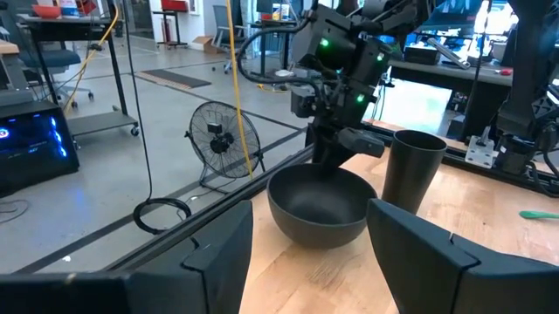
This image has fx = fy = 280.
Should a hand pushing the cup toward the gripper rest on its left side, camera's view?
No.
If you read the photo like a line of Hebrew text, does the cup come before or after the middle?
Before.
